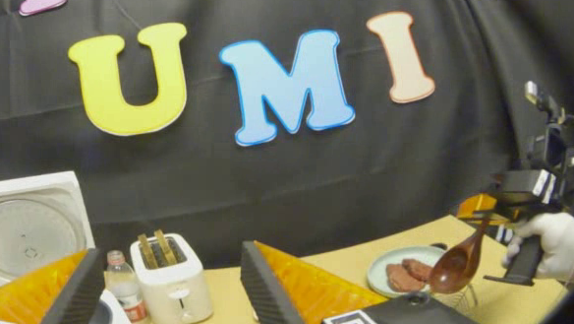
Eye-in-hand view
Operator: How far from the camera would you say the pale plate is? Tell me briefly. Answer "absent" if you can't see it.
Robot: 71.6cm, roughly.
Operator: How far into the scene is the cream toaster, counting from the camera? Tell me briefly. Answer "absent" if you can't see it.
Robot: It's about 55.0cm away.
Operator: the depth at the small bottle? Tell me briefly. Answer "absent" if you can't see it.
Robot: The camera is 56.2cm from the small bottle.
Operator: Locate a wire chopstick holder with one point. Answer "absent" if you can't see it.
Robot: absent
Operator: How far do you reckon the point at x=319, y=34 is from the point at x=95, y=153? Tell me briefly.
Robot: That's roughly 79.5cm.
